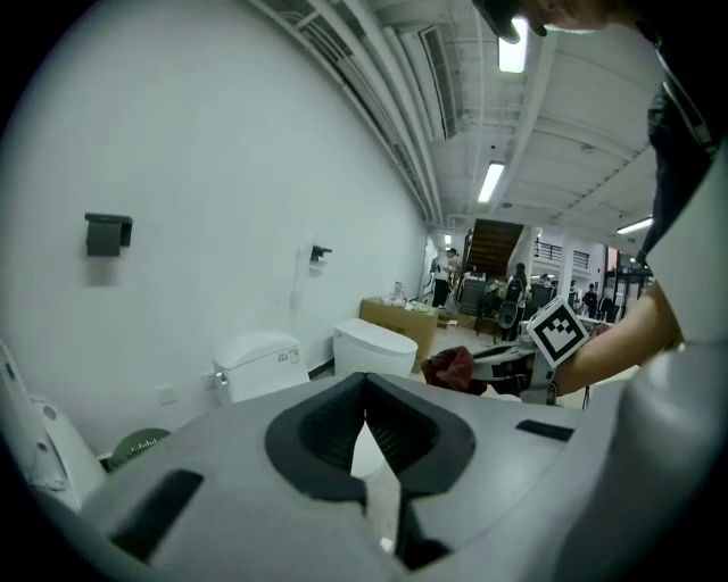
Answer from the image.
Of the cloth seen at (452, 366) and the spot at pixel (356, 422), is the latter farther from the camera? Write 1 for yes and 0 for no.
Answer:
0
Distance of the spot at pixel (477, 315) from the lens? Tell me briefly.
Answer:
350 centimetres from the camera.
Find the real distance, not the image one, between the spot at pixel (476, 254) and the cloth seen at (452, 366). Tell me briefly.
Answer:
Looks like 500 centimetres.
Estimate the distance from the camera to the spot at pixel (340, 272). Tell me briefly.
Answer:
Depth: 155 centimetres.
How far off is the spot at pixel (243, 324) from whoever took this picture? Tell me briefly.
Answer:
84 centimetres or so.
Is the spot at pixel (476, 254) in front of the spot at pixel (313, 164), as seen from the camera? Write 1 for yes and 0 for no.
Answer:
0
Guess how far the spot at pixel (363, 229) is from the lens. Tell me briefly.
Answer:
Its depth is about 175 centimetres.
